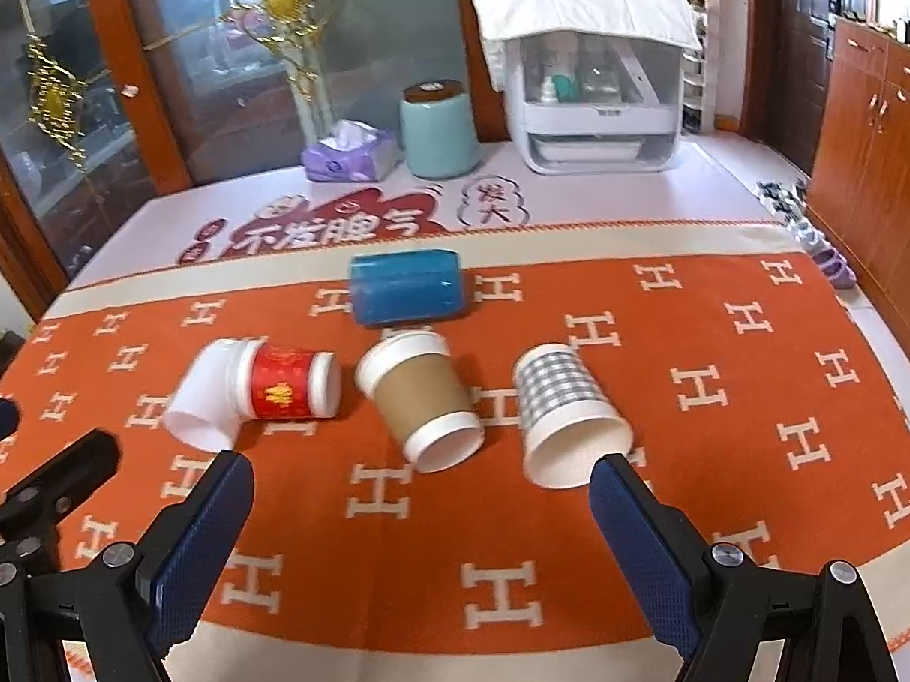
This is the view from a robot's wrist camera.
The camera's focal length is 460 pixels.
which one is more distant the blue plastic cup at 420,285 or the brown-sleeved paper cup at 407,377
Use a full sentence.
Of the blue plastic cup at 420,285 and the brown-sleeved paper cup at 407,377, the more remote from the camera is the blue plastic cup.
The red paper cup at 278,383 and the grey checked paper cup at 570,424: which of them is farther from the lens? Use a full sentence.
Seen from the camera, of the red paper cup at 278,383 and the grey checked paper cup at 570,424 the further one is the red paper cup.
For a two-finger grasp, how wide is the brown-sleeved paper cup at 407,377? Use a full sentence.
Measured across, the brown-sleeved paper cup at 407,377 comes to 5.9 centimeters.
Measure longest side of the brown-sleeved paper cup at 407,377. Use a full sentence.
The longest measurement of the brown-sleeved paper cup at 407,377 is around 10.2 centimeters.
